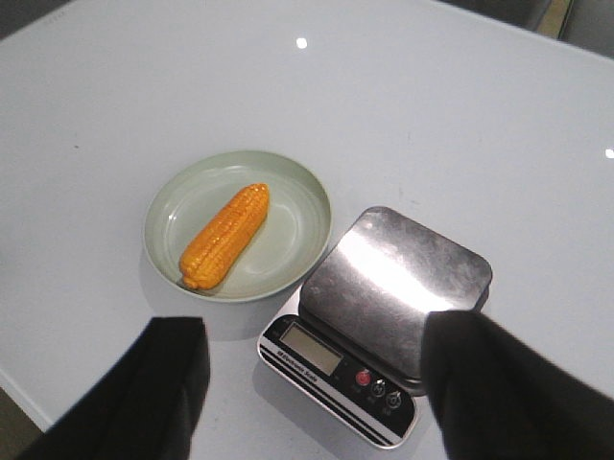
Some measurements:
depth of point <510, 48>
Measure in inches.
28.2 inches

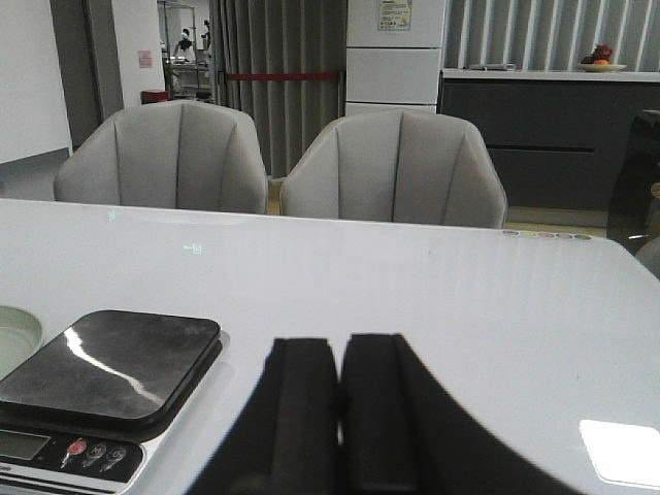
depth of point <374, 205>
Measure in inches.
46.2 inches

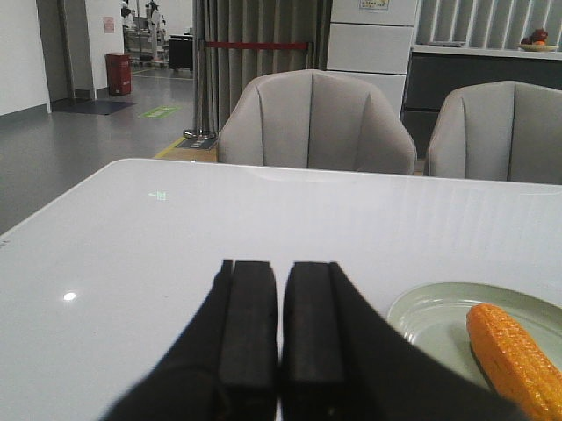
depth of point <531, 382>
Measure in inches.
11.8 inches

